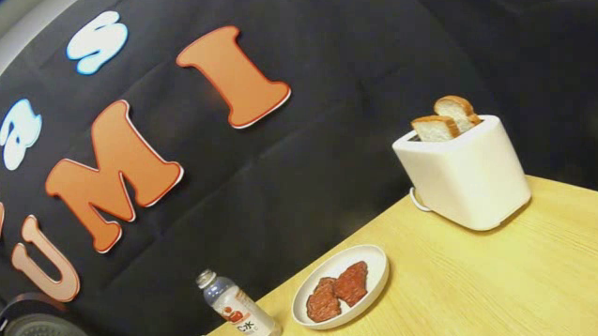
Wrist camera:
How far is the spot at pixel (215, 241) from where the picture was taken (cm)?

approx. 71.8 centimeters

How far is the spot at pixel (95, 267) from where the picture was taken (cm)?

approx. 69.3 centimeters

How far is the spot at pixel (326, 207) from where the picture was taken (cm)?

approx. 73.0 centimeters

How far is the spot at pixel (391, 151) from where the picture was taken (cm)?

approx. 72.7 centimeters

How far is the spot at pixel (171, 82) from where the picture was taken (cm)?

approx. 67.6 centimeters

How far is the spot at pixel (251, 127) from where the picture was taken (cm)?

approx. 70.1 centimeters

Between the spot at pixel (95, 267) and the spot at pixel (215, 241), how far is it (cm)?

approx. 41.0 centimeters

